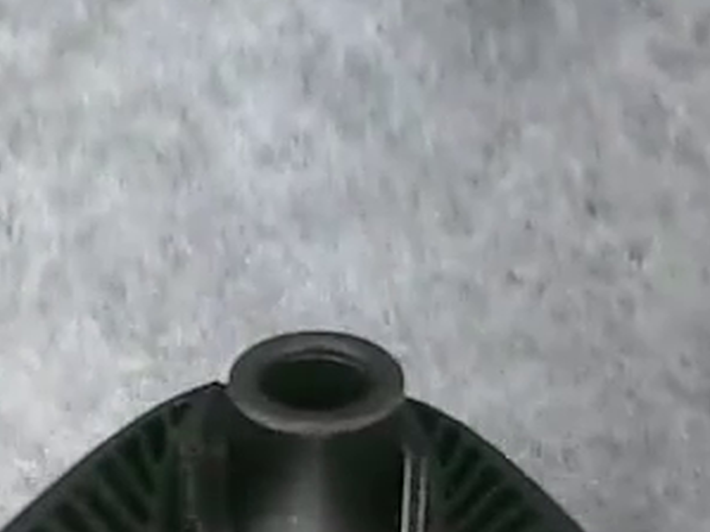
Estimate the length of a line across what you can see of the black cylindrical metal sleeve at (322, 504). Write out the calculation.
Physical span ≈ 1.9 cm
Endpoints: (231, 504), (400, 504)
Span in the image = 400 - 231 = 169 px
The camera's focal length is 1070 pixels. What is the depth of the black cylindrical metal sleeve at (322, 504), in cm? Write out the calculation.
Depth = focal length × physical span / span in the image = 1070 × 1.9 / 169 = 12.0 cm
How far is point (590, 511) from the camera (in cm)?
22.4
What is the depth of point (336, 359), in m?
0.128
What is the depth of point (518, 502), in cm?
10.9
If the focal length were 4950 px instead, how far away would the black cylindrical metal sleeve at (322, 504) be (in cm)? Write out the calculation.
Depth = focal length × physical span / span in the image = 4950 × 1.9 / 169 = 55.7 cm
